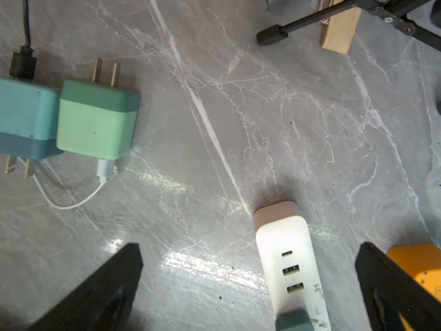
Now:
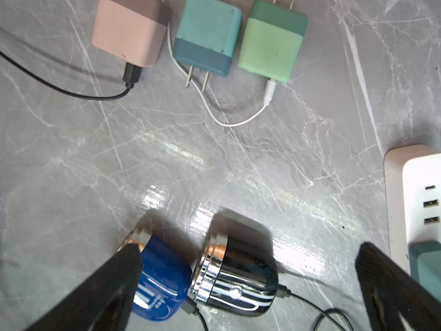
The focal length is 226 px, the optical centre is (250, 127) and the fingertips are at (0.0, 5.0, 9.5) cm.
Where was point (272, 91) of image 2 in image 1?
[103, 169]
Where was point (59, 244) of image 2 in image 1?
out of view
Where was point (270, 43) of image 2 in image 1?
[86, 123]
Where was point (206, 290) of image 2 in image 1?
out of view
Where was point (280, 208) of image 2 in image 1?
[146, 286]
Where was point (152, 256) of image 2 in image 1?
out of view
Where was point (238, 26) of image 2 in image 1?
[51, 107]
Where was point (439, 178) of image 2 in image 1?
[295, 242]
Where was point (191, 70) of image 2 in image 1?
[9, 155]
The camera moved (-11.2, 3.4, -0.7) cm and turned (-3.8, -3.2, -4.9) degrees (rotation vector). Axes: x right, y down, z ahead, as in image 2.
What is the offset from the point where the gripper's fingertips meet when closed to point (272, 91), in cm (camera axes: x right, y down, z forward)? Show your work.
Same point in image 1: (103, 169)
Lens distortion: small
Corrected for the turn = (103, 169) rotated by (3.8, 3.2, 4.9) degrees = (119, 141)
Disparity in x = 119 − 272 = -153 px
Pixels from centre = 119 − 250 = -131 px
Depth = (focal length × move right − pixels from centre × move ahead) / disparity = (226 × (-11.2) − (-131) × (-0.7)) / (-153) = (-2531.2 − 91.7) / (-153) = -2622.9 / (-153) = 17.1 cm
Right of the camera ≈ 1.6 cm
Down from the camera ≈ -2.5 cm
Offset = (right, down, depth) − fingertips = (1.6, -2.5, 17.1) − (0.0, 5.0, 9.5) = (1.6, -7.5, 7.6) cm
If I closed now, would that point be between the fingertips? no
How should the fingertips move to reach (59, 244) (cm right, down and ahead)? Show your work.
Same point in image 1: out of view, so can't triangulate
Estimated depth ≈ 20.9 cm
Right of the camera ≈ -17.8 cm
Down from the camera ≈ 10.2 cm
Offset = (right, down, depth) − fingertips = (-17.8, 10.2, 20.9) − (0.0, 5.0, 9.5) = (-17.8, 5.2, 11.4) cm
If I closed now, would that point be between the fingertips? no
